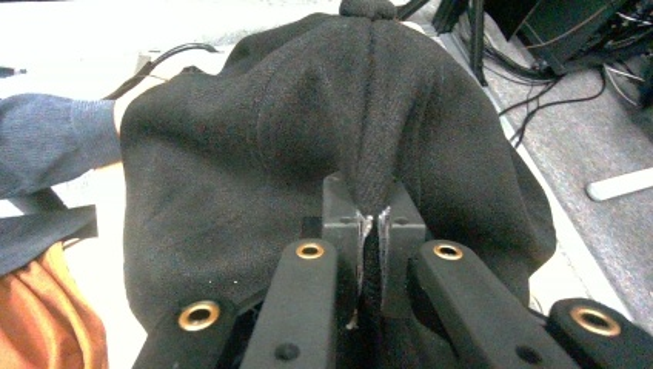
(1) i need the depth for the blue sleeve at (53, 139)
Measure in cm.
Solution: Close to 40 cm.
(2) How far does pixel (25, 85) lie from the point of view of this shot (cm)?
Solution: Looks like 108 cm.
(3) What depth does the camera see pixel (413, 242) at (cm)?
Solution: Looks like 8 cm.
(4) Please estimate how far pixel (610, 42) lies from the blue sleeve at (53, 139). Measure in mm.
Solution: Close to 1885 mm.
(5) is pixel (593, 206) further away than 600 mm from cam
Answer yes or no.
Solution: Yes
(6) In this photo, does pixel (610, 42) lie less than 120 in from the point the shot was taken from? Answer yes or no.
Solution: Yes
